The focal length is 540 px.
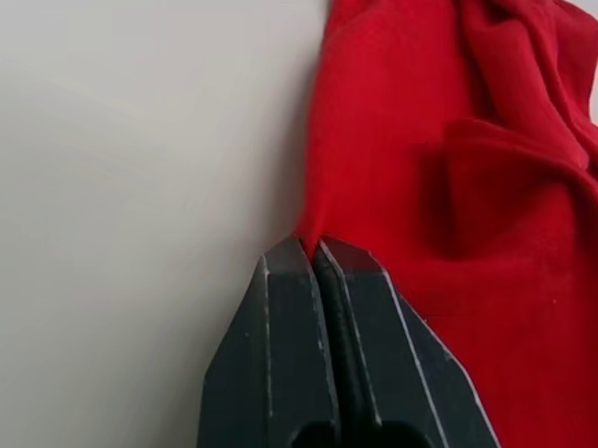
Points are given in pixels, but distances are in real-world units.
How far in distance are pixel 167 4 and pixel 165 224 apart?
78 millimetres

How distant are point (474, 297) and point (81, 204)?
0.076 metres

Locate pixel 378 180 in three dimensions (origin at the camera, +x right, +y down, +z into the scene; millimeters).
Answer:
(17, -10, 122)

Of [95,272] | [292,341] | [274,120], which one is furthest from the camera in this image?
[274,120]

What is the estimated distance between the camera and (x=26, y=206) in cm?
9.3

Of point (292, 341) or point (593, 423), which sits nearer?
point (292, 341)

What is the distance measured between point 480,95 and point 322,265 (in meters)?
0.129

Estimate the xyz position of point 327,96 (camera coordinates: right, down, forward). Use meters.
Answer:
(0.007, -0.031, 0.131)

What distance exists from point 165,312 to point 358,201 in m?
0.047

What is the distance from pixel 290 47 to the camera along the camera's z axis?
16.1 cm

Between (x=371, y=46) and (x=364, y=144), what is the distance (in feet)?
0.148

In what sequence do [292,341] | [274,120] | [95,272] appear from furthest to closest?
[274,120] → [95,272] → [292,341]

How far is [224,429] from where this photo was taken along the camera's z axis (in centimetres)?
5.7

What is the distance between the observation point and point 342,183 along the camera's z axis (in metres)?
0.115

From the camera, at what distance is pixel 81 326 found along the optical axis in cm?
8.4

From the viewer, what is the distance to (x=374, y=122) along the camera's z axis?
0.437ft

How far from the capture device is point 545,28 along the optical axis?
7.79 inches

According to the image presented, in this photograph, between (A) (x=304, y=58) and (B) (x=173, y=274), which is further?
(A) (x=304, y=58)

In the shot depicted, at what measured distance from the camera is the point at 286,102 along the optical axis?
0.140 metres

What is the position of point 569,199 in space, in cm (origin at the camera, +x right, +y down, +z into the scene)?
(6.0, -0.5, 12.6)

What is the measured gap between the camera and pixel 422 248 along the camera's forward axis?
0.117 metres

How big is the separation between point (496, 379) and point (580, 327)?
27 millimetres
